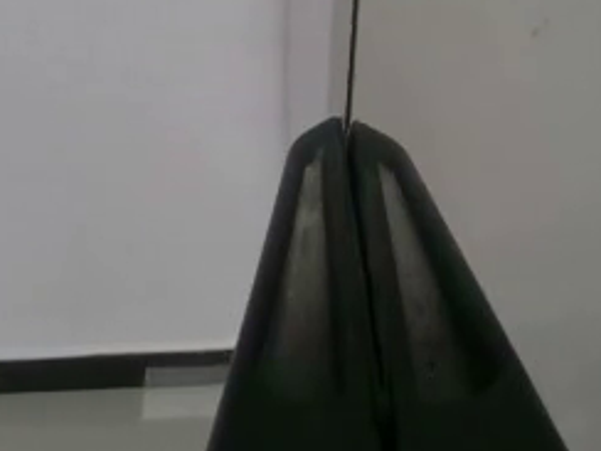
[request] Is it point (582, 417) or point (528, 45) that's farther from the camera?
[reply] Point (582, 417)
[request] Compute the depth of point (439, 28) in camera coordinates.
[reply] 37 cm
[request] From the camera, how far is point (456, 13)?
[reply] 36 cm
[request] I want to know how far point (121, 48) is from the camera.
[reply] 69 cm
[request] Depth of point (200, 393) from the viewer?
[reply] 105 cm
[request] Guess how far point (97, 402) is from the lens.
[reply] 104 cm
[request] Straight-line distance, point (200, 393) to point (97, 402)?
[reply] 13 cm
